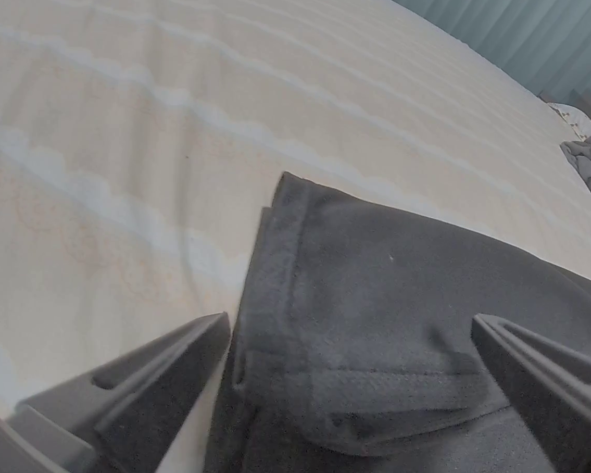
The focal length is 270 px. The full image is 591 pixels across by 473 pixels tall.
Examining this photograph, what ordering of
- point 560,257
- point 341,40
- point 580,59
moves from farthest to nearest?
point 580,59, point 341,40, point 560,257

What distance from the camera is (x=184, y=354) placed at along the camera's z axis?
0.251ft

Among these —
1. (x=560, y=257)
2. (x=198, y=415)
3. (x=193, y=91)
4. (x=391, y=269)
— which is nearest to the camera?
(x=198, y=415)

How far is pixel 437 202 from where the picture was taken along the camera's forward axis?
0.167 meters

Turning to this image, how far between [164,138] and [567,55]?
1.990m

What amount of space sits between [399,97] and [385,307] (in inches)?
8.71

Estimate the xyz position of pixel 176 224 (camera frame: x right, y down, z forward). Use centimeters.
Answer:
(-4.9, -0.4, 11.0)

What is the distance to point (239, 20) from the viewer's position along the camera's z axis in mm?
222

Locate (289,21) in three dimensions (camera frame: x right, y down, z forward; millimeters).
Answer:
(-17, -248, 258)

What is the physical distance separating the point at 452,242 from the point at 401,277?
46 mm

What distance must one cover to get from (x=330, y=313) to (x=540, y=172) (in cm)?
38.9

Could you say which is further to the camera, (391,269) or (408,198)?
(408,198)

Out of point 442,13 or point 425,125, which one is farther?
point 442,13

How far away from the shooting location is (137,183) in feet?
0.368

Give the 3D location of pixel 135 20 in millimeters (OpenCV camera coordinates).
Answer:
(-147, -172, 173)

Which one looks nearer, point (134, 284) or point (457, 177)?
point (134, 284)

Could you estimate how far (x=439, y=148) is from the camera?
206 millimetres

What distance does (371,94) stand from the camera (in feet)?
0.716

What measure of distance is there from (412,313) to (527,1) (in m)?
1.744

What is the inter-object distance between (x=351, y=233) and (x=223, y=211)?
6.0 centimetres

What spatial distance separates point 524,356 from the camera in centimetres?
5.7

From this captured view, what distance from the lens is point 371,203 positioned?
14.5 centimetres

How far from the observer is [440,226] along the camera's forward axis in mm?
142
